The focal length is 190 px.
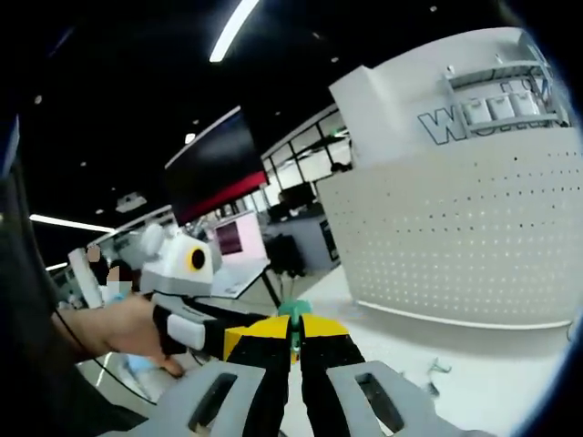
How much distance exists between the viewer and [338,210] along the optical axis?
0.460m

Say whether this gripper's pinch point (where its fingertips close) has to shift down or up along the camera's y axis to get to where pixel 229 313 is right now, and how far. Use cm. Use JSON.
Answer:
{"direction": "down", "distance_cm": 4.0}

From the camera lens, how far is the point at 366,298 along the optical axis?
492 mm

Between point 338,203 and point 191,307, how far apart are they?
377 millimetres

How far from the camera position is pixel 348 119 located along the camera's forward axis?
2487 millimetres

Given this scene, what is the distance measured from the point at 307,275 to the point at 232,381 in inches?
110.02

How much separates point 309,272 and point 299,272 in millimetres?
152

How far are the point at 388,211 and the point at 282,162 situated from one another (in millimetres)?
5100

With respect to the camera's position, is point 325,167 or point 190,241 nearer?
point 190,241

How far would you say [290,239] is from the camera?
2.796 meters

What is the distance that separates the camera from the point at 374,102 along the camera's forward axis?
2069 millimetres

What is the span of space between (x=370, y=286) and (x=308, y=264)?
91.20 inches

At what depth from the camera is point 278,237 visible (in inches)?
113.23

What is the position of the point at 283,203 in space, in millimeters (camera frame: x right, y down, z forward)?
(-180, -355, 3111)

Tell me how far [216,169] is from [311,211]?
83.96 inches

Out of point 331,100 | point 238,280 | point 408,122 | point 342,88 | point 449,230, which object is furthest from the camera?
point 331,100

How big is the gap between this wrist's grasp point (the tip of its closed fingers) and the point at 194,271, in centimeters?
12.7

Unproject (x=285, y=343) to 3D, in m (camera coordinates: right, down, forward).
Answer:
(-0.004, 0.052, 0.074)

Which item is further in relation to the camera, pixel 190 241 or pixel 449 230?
pixel 449 230

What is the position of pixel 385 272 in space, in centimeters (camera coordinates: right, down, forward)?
(21.3, 11.1, 40.9)

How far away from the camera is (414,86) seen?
1.705m

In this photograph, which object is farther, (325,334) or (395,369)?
(395,369)

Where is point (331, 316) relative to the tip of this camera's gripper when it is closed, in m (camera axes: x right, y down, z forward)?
(0.095, 0.212, 0.388)

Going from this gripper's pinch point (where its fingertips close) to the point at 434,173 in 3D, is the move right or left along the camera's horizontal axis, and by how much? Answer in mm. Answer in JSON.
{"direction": "right", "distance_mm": 218}

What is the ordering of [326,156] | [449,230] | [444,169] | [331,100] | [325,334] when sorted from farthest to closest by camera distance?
[326,156] → [331,100] → [449,230] → [444,169] → [325,334]

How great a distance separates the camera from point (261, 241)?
833mm

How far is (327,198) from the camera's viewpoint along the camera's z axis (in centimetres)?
47.3
